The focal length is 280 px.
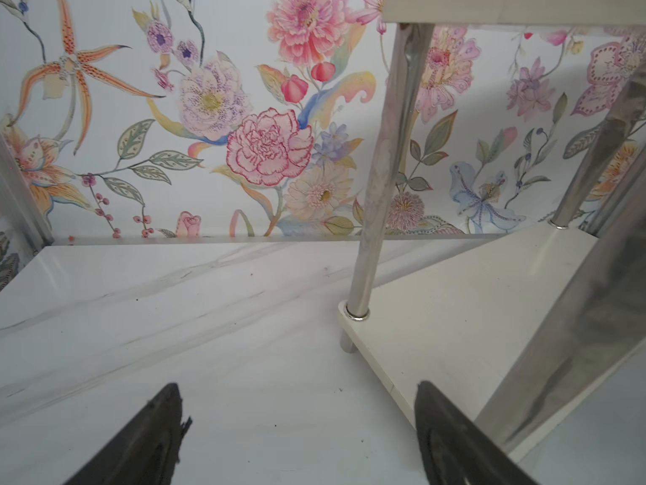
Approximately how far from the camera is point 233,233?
582 mm

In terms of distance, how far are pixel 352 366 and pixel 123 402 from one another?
0.265 metres

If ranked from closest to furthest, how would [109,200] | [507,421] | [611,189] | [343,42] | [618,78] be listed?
[507,421] → [343,42] → [109,200] → [618,78] → [611,189]

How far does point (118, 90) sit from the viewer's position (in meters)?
0.414

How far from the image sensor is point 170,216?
0.538 m

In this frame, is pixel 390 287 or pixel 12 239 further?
pixel 12 239

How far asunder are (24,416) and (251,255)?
1.102ft

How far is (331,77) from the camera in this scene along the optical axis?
467 millimetres

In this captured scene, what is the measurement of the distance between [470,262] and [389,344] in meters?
0.213

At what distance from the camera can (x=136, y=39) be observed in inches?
15.17

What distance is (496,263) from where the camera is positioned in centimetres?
45.3

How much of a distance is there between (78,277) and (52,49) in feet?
1.041

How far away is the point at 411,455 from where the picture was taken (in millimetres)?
299

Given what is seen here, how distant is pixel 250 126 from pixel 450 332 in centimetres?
41.9

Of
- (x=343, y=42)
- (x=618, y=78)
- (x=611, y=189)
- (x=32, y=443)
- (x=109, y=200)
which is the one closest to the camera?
(x=32, y=443)

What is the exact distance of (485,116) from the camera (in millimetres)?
551

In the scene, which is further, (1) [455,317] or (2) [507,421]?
(1) [455,317]

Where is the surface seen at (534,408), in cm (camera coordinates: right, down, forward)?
(13.2, 9.8, 19.2)

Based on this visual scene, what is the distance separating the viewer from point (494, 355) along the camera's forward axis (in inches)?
12.71

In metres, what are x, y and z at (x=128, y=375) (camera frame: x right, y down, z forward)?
(-0.232, 0.148, 0.322)

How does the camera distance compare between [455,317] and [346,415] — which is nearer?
[346,415]

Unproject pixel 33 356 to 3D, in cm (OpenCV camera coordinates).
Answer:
(-35.9, 13.2, 32.3)

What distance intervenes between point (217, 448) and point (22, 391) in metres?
0.235
